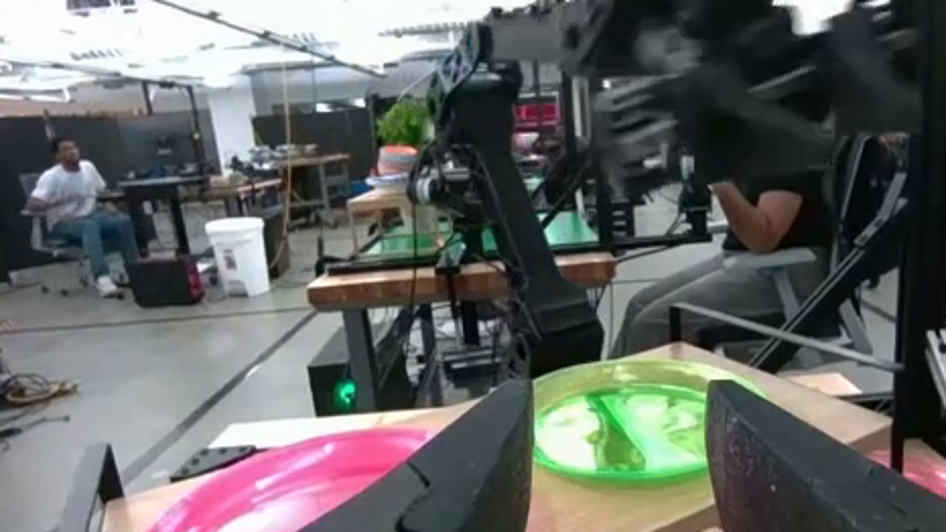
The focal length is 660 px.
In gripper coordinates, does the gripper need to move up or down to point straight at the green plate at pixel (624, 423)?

down

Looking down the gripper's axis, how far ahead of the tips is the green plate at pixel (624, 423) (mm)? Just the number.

246

